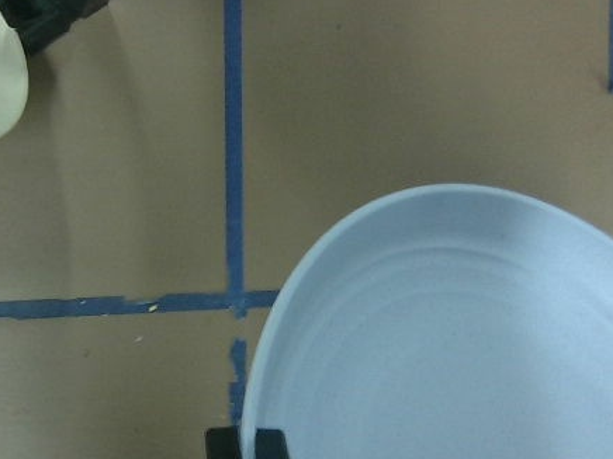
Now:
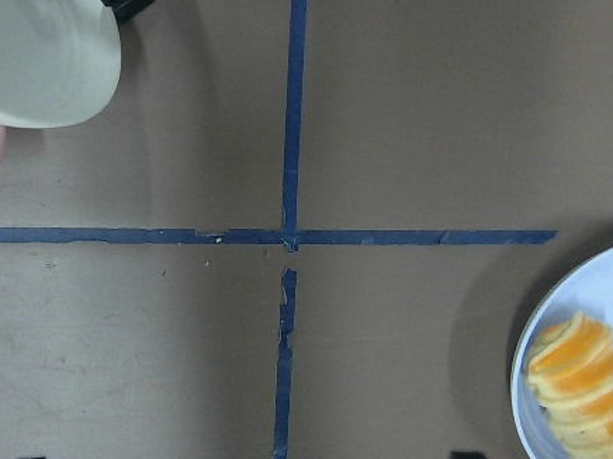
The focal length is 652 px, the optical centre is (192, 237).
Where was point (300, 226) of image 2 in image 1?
[247, 287]
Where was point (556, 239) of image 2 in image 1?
hidden
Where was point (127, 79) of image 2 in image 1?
[38, 118]
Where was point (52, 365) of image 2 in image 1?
out of view
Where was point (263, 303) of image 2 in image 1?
[209, 384]
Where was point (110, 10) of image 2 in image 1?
[14, 33]
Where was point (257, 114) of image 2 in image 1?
[192, 158]
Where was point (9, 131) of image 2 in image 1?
out of view
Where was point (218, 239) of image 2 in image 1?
[152, 307]
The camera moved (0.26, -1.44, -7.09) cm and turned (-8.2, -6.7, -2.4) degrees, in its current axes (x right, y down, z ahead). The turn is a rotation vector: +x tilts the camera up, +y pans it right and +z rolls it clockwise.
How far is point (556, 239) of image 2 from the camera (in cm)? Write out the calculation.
Same point in image 1: hidden, so can't triangulate
Depth ≈ 45.0 cm
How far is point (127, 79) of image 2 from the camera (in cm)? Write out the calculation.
Same point in image 1: (38, 118)
Lens distortion: small
Corrected for the turn = (38, 118) rotated by (8.2, 6.7, 2.4) degrees = (120, 17)
Parallax in y = 17 − 79 = -62 px
Pixels from centre = 17 − 237 = -220 px
Depth = (focal length × move down − pixels from centre × move ahead) ÷ parallax = (652 × (-1.44) − (-220) × (-7.09)) ÷ (-62) = (-938.88 − 1559.8) ÷ (-62) = -2498.68 ÷ (-62) = 40.3 cm
